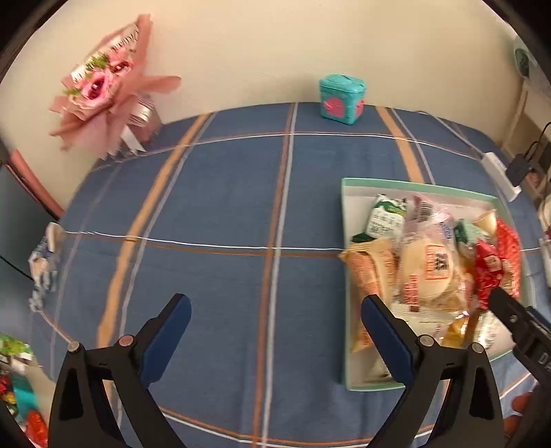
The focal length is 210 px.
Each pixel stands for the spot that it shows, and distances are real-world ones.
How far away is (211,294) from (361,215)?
0.200m

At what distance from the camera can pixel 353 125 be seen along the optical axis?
349 mm

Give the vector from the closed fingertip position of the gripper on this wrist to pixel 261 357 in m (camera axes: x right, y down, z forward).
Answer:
(-0.013, 0.082, 0.050)

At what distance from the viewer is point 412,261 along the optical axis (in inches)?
5.77

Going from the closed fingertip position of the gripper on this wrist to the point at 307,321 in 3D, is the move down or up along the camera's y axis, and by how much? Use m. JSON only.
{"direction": "down", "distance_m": 0.048}

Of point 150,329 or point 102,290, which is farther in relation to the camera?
point 102,290

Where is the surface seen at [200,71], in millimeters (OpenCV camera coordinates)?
(-178, -394, 368)

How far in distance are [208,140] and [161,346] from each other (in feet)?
1.317

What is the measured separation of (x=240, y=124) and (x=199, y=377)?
439 millimetres

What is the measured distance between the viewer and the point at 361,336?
0.153m

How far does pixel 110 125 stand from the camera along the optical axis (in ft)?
0.985

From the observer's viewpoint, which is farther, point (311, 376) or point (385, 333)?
point (311, 376)

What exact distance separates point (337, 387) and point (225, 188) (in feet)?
0.950

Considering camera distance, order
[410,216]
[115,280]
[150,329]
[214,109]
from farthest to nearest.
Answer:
[214,109] > [115,280] > [410,216] > [150,329]

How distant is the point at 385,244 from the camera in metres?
0.184

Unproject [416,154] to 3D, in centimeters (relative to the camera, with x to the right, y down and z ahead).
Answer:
(24.7, -14.3, 28.8)

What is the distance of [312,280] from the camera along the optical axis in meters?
0.216

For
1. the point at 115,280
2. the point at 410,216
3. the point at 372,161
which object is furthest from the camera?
the point at 372,161

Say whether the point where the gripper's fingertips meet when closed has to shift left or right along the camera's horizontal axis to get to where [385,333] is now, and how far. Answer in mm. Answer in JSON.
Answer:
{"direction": "right", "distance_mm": 50}

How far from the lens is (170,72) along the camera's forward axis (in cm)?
36.0

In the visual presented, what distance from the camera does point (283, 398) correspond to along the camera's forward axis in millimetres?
156

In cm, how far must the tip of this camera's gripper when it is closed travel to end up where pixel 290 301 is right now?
8.5

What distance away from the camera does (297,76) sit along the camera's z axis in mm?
374

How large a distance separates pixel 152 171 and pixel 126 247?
17.5cm

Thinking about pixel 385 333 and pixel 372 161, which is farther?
pixel 372 161

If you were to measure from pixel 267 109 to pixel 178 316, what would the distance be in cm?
46.8

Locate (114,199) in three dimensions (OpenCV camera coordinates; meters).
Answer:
(-0.338, -0.080, 0.347)
